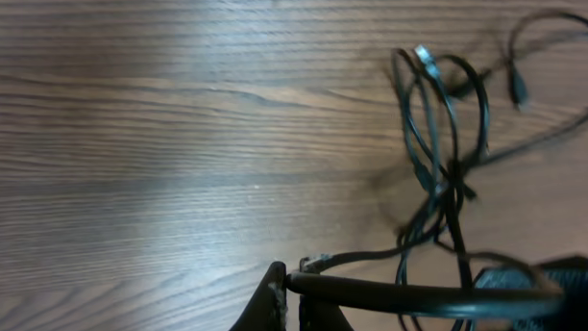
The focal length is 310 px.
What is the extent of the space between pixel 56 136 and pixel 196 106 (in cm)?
9.2

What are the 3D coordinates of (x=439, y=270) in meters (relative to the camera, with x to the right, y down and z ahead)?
(0.186, 0.134, 0.392)

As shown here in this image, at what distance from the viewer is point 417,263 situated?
372mm

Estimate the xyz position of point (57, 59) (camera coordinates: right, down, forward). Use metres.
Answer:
(-0.145, -0.065, 0.192)

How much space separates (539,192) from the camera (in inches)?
15.87

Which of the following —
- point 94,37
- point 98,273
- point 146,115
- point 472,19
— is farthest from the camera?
point 472,19

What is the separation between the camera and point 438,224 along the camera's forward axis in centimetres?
36.0

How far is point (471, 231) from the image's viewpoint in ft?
1.262

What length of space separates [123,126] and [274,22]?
129mm

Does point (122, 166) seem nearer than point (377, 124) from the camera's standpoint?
Yes

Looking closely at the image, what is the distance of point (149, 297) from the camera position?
27.1 cm

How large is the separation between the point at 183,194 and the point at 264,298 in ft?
0.645

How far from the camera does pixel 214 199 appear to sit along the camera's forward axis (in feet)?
0.848

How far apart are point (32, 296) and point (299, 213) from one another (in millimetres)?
219

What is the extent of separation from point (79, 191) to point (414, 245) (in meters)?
0.332

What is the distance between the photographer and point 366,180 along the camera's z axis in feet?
0.993

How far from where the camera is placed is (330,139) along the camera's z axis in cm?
27.4

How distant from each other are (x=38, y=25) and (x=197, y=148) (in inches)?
4.57

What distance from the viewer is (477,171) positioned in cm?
35.0

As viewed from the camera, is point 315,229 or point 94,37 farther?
point 315,229

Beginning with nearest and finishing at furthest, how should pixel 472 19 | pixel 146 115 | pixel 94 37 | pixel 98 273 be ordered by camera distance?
pixel 94 37
pixel 146 115
pixel 98 273
pixel 472 19

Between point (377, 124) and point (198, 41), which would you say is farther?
point (377, 124)

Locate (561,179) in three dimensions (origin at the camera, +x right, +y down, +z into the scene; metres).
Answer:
(0.359, 0.019, 0.409)
